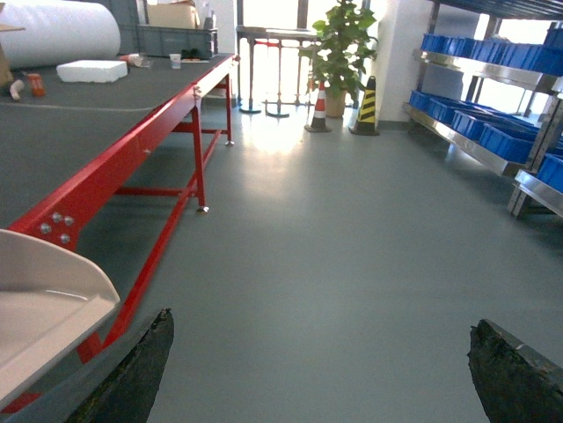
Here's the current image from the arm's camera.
Straight-line distance, the red-framed table located at (132, 150) to the white foam block located at (91, 70): 97.1 centimetres.
Straight-line distance, point (15, 285) to point (98, 402): 29.0 centimetres.
Straight-line distance, point (108, 186) to point (105, 389): 95.1 centimetres.
Straight-line distance, point (166, 122) to point (473, 361): 144.1 centimetres.
The camera sees the white foam block located at (91, 70) at a depth of 170.2 centimetres.
Point (108, 186) sits 90.9 centimetres from the camera.
